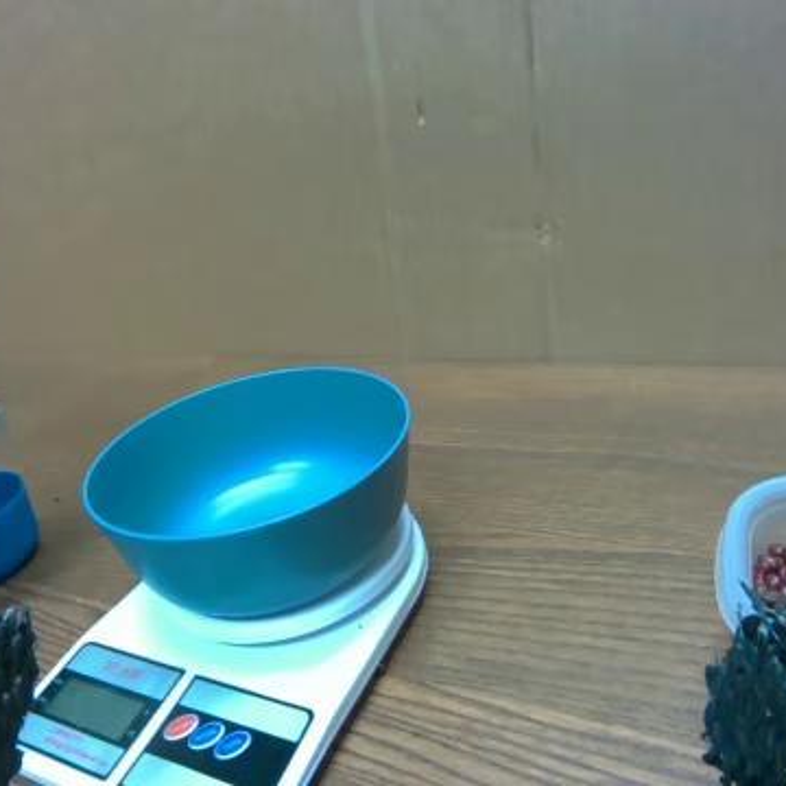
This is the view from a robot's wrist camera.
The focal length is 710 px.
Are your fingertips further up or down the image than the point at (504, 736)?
up
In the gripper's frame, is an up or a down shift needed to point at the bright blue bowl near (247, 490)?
down
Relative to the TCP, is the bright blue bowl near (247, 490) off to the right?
no
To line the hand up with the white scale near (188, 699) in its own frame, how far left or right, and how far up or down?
8.9cm to the left and 18.7cm down
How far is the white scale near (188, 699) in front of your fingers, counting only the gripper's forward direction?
15.8cm
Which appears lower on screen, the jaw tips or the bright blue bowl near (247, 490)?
the jaw tips
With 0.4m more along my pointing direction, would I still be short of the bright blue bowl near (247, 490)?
no
